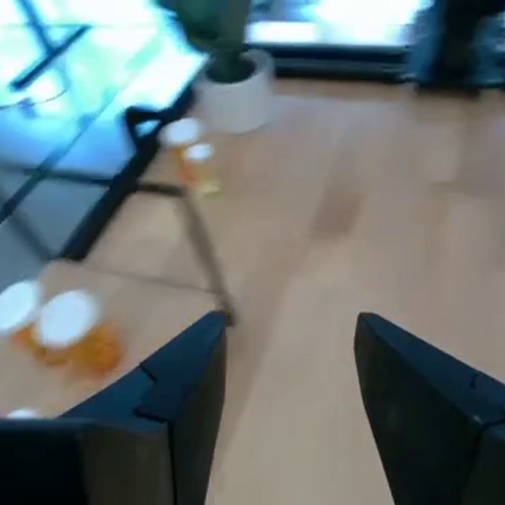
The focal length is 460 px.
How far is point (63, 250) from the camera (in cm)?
51.1
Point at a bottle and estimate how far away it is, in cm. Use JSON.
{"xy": [77, 338], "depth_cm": 32.9}
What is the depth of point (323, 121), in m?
0.63
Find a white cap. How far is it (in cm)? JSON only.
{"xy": [72, 310], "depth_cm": 34.2}
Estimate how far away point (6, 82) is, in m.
2.59
